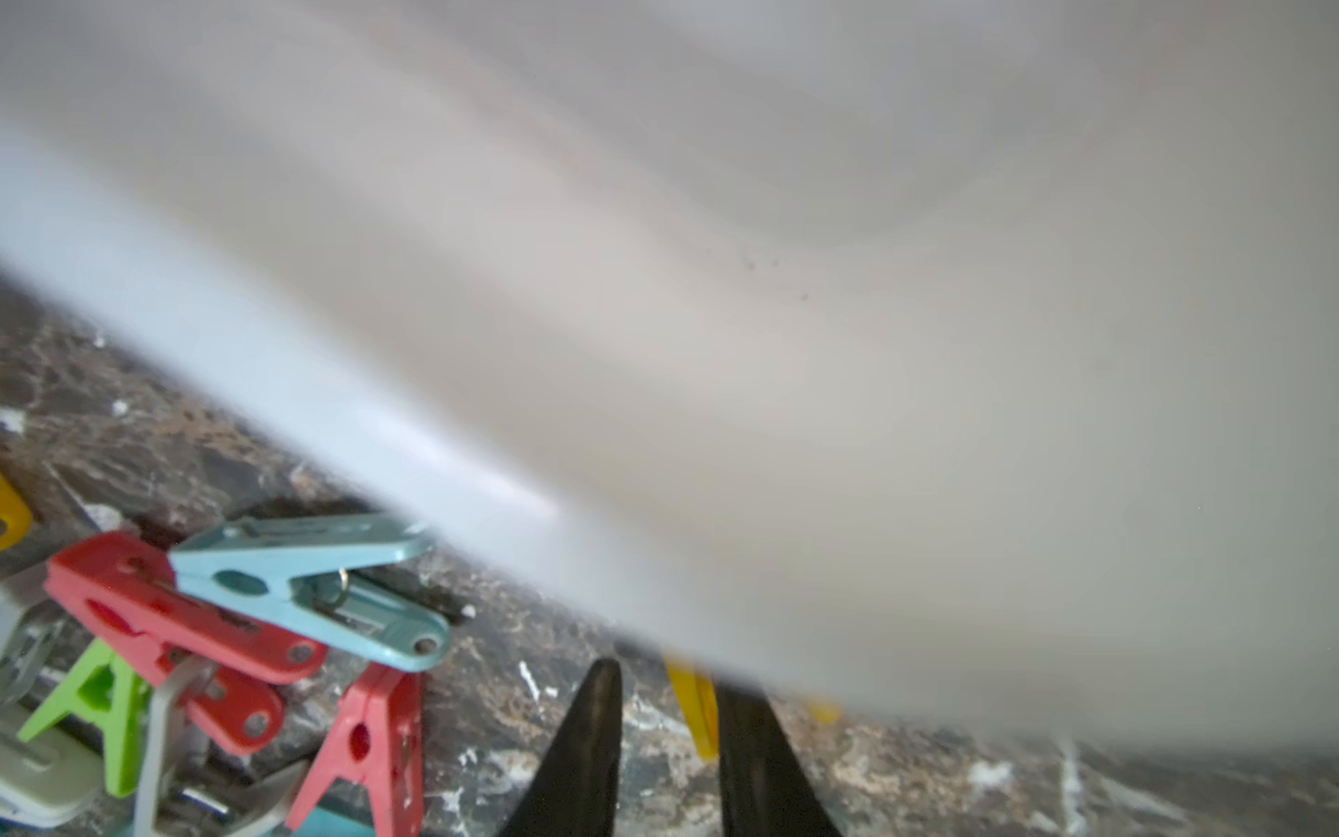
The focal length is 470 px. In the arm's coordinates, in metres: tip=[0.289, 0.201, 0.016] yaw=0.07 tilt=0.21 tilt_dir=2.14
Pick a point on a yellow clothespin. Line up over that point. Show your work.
Yellow clothespin: pixel (695, 714)
Going straight down, the gripper lands at: (670, 682)
Error right in the picture ≈ 0.005 m
Error up in the picture ≈ -0.001 m
Picture right, in the arm's axes = (cos(yaw), sin(yaw)) = (cos(0.07), sin(0.07)) = (0.998, 0.070)
Picture up, in the arm's axes = (-sin(yaw), cos(yaw)) = (-0.070, 0.998)
Move = error right × picture right + error up × picture up = 0.005 × (0.998, 0.070) + (-0.001) × (-0.070, 0.998) = (0.005, -0.001) m
New position = tip + move = (0.289, 0.201) + (0.005, -0.001) = (0.294, 0.200) m
Length of the move = √(0.005² + (-0.001)²) = 0.005 m
Lined up before the move (within 0.02 m)? 0.005 < 0.02, so yes
